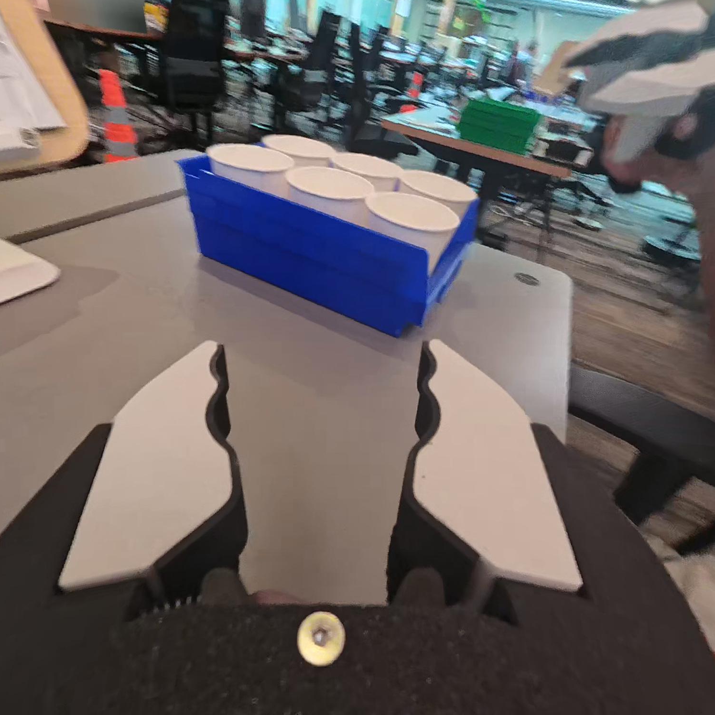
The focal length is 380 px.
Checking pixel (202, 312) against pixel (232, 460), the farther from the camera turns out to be pixel (202, 312).
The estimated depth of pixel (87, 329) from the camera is 32.1cm.
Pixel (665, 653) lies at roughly 5.3cm from the camera.
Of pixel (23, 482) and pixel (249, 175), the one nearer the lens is pixel (23, 482).
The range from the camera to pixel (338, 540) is 22.8cm.
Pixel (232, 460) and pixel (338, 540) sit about 17.7cm from each other.
